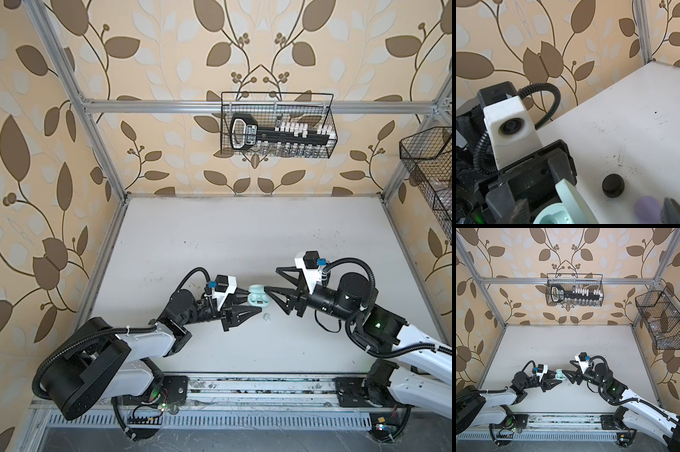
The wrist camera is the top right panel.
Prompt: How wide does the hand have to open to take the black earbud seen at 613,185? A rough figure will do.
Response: 5 cm.

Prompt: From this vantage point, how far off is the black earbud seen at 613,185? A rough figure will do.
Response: 38 cm.

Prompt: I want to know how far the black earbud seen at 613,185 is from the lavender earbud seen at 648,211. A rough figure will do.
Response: 8 cm.

